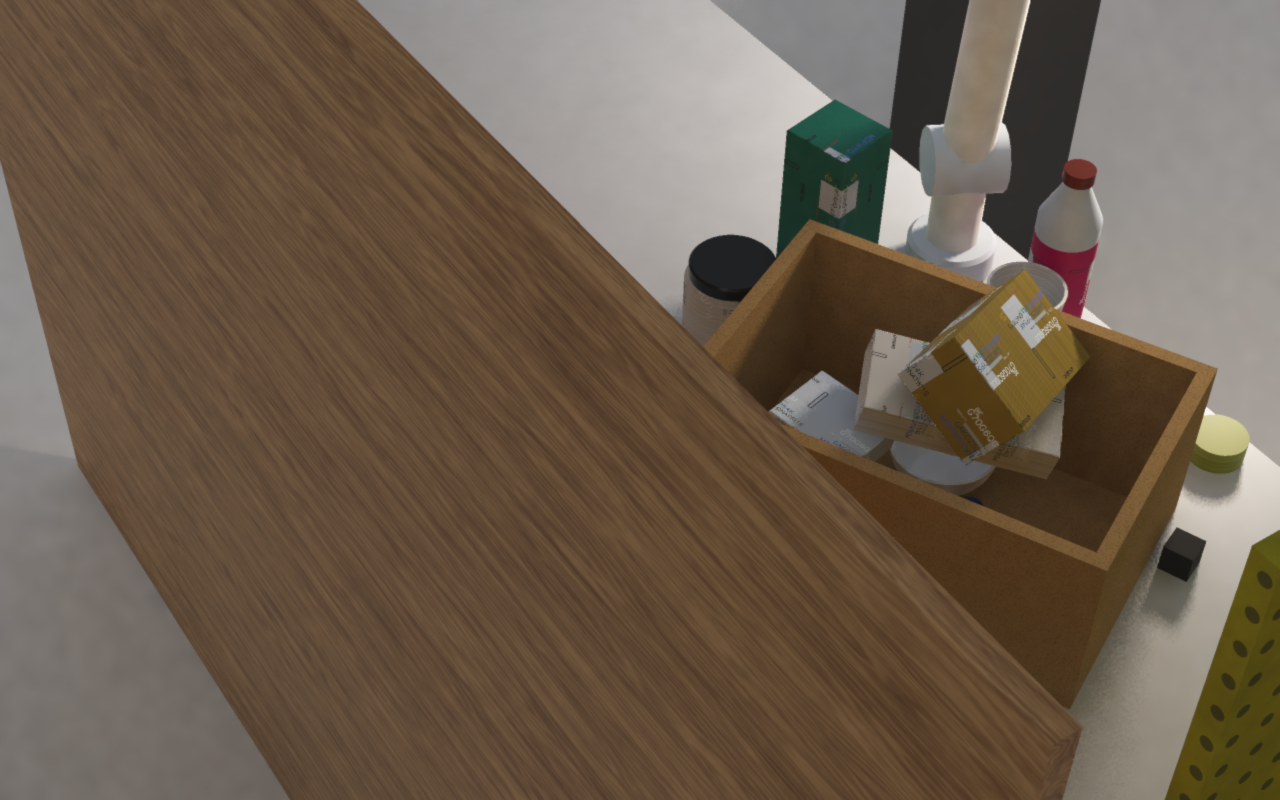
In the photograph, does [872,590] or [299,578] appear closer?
[872,590]

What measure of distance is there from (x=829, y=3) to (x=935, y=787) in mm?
3170

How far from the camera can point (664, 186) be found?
6.917 ft

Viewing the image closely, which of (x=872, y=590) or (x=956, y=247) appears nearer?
(x=872, y=590)

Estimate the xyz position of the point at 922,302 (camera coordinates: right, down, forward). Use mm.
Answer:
(250, -86, 1776)

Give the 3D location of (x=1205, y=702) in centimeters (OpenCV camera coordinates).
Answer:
(31.0, 16.6, 110.1)

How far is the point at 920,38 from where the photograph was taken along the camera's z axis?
3177mm

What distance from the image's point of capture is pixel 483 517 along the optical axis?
156.4 cm

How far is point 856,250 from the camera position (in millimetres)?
1778

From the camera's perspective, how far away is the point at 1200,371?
1.667m

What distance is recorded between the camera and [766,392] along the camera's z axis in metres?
1.833

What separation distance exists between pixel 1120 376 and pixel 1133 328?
5.680ft

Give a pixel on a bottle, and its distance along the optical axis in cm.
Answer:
(1070, 232), 185.6 cm

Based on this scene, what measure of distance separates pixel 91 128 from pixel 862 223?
0.865 m

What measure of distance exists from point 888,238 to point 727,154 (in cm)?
21.2

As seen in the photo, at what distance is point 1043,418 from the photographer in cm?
166.1

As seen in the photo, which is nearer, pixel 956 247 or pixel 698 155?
pixel 956 247

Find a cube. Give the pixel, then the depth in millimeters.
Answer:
(1181, 554), 1711 millimeters

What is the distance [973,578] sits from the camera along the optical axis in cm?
158.8
